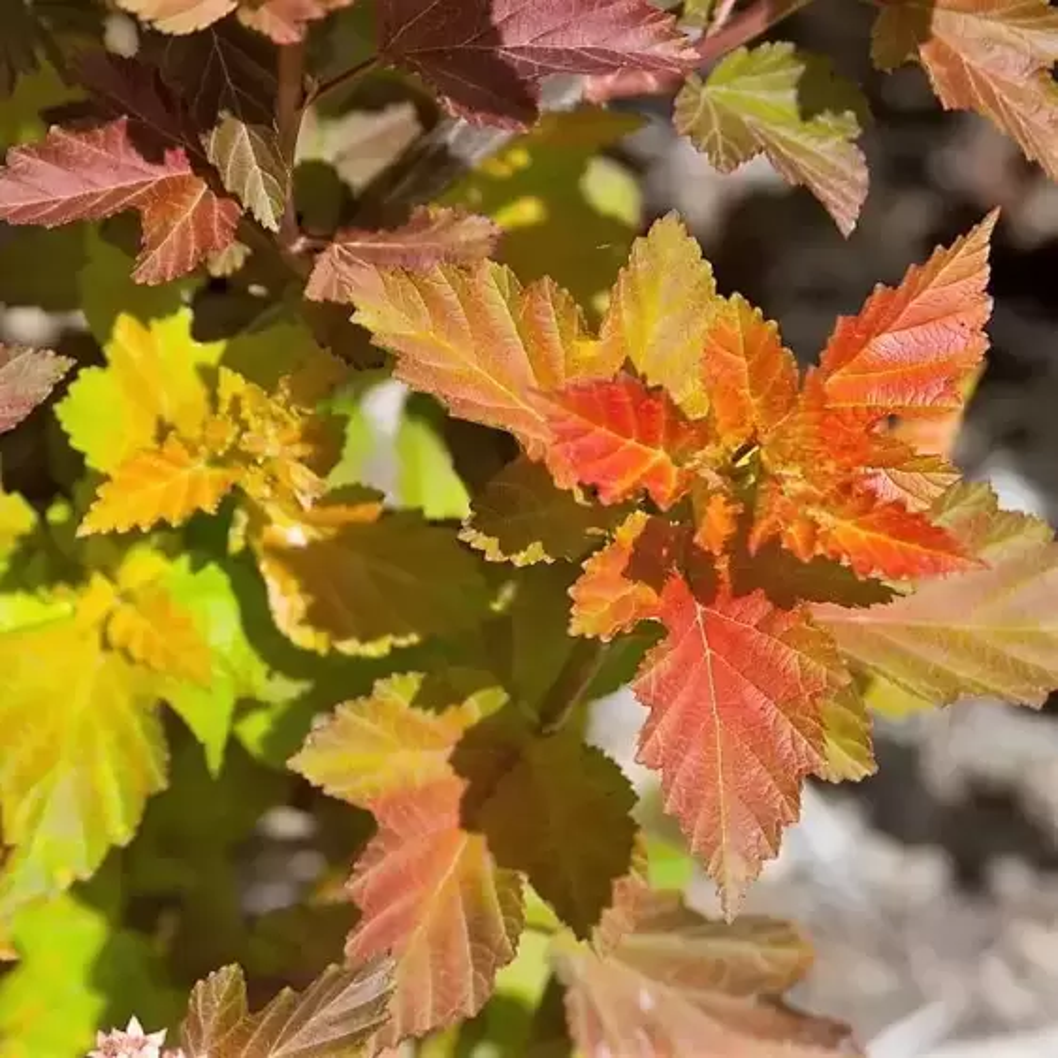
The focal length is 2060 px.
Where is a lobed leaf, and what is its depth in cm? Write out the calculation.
Position in the image: (782, 123)
Edge pixels: (691, 78), (866, 172)
Span in pixels = √((866 - 691)² + (172 - 78)²) = 199 px
True span ≈ 3.4 cm
Depth = focal length · true span / span in pixels = 2060 · 3.4 / 199 = 35.2 cm
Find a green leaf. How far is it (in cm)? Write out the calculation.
Position in the image: (550, 814)
Edge pixels: (482, 721), (612, 897)
Span in pixels = √((612 - 482)² + (897 - 721)²) = 219 px
True span ≈ 3.7 cm
Depth = focal length · true span / span in pixels = 2060 · 3.7 / 219 = 34.8 cm
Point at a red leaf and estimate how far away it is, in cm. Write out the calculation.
Position in the image: (733, 725)
Edge pixels: (729, 597), (733, 910)
Span in pixels = √((733 - 729)² + (910 - 597)²) = 313 px
True span ≈ 4.5 cm
Depth = focal length · true span / span in pixels = 2060 · 4.5 / 313 = 29.6 cm
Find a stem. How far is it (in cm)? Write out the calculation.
Position in the image: (290, 123)
Edge pixels: (287, 245), (292, 44)
Span in pixels = √((292 - 287)² + (245 - 44)²) = 201 px
True span ≈ 3.0 cm
Depth = focal length · true span / span in pixels = 2060 · 3.0 / 201 = 30.7 cm
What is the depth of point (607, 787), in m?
0.35
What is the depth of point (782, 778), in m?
0.29
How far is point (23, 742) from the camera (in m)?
0.36
